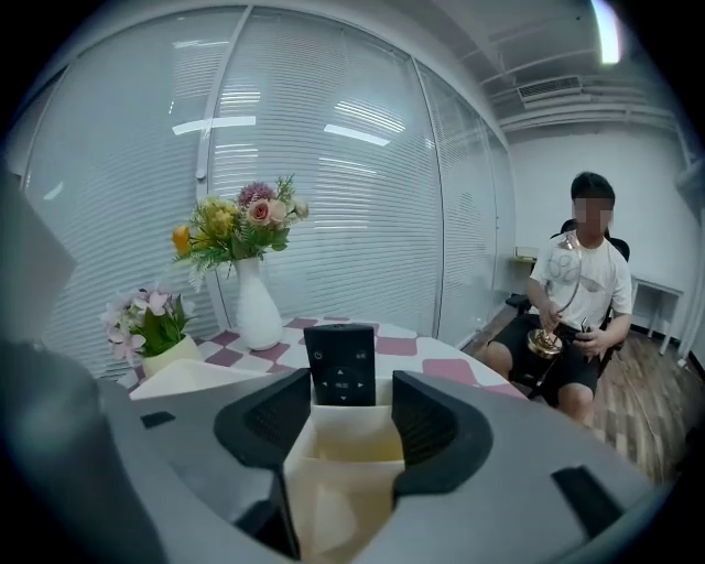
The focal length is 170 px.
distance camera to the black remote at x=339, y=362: 99 millimeters
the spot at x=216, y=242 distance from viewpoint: 254 millimeters
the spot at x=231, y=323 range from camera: 448 millimeters
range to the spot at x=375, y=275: 699 millimeters
